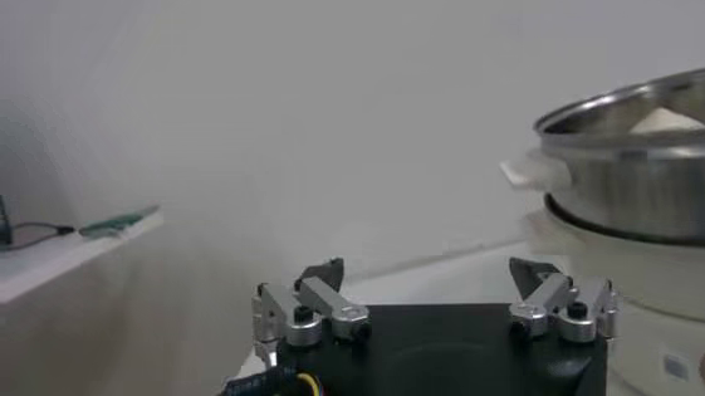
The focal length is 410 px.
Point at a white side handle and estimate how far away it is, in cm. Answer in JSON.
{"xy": [534, 171], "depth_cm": 32.6}
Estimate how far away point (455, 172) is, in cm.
66.1
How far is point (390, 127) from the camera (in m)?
0.651
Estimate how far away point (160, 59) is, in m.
0.638
